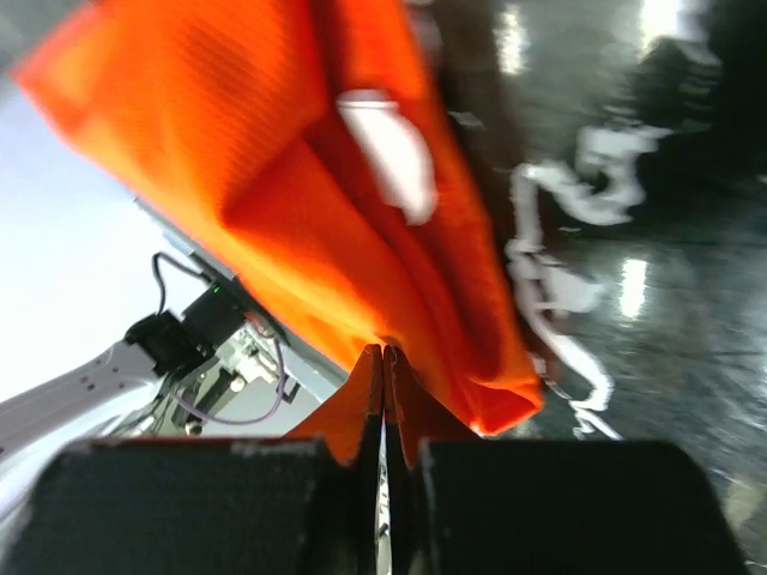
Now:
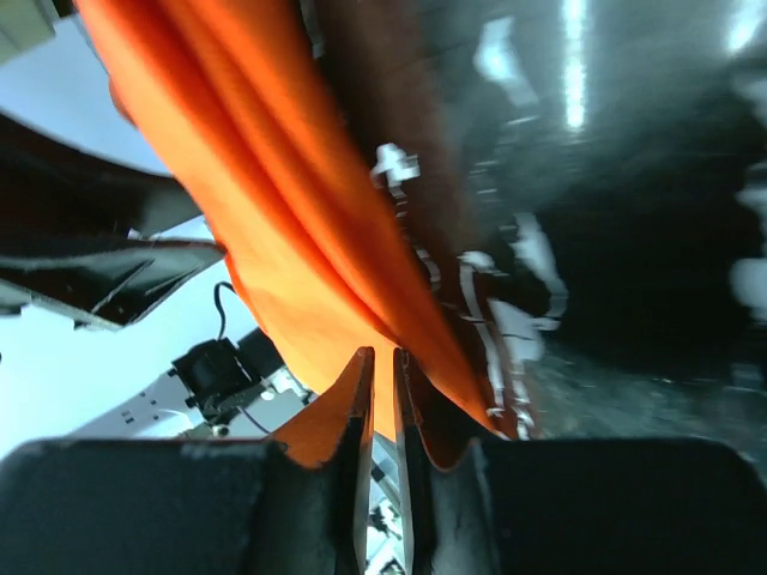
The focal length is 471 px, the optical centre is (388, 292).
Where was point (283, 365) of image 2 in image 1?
[233, 332]
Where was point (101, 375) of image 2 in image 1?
[42, 379]
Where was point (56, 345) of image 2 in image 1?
out of view
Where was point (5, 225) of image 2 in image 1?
out of view
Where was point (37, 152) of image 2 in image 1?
out of view
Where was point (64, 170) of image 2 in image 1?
out of view
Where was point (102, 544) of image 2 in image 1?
on the gripper
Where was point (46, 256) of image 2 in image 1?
out of view
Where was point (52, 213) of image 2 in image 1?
out of view
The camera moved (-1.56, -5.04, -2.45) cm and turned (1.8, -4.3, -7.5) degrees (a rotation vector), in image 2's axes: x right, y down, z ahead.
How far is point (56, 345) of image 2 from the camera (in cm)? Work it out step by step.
Same point in image 1: out of view, so can't triangulate
Depth ≈ 74.2 cm
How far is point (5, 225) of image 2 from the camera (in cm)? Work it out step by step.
Same point in image 1: out of view, so can't triangulate
Depth ≈ 22.6 cm
